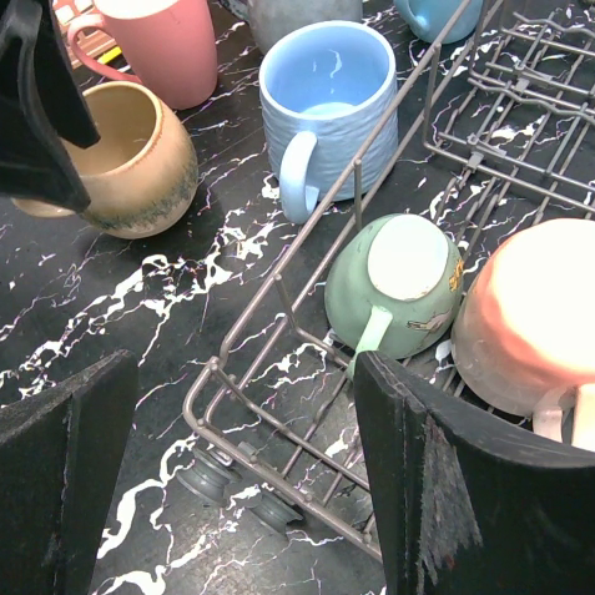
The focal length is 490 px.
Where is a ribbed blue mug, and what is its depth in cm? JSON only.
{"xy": [328, 75], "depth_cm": 36.9}
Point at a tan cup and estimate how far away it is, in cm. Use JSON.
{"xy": [137, 174], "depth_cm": 31.9}
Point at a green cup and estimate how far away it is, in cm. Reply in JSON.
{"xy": [394, 281], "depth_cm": 26.6}
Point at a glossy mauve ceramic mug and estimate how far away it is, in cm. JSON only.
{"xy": [564, 317], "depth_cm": 21.7}
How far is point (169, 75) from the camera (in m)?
0.41
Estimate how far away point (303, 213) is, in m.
0.34
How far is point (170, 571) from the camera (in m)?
0.29
